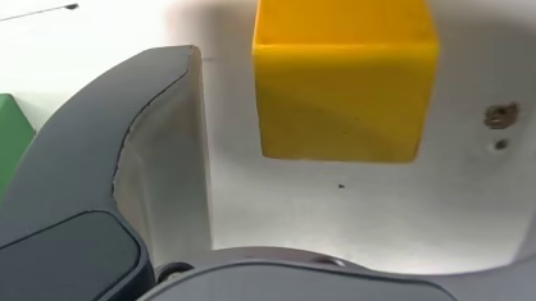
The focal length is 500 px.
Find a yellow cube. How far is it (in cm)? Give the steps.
Pixel: (344, 58)
Edges: (253, 58), (437, 58)
Apparent size = 437 - 253 = 184 px
Physical size ~ 3.9 cm
Distance from the camera = focal length * physical size / apparent size = 500 * 3.9 / 184 = 10.6 cm
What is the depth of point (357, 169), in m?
0.195
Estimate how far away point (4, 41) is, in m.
0.181
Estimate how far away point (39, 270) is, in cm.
6.8
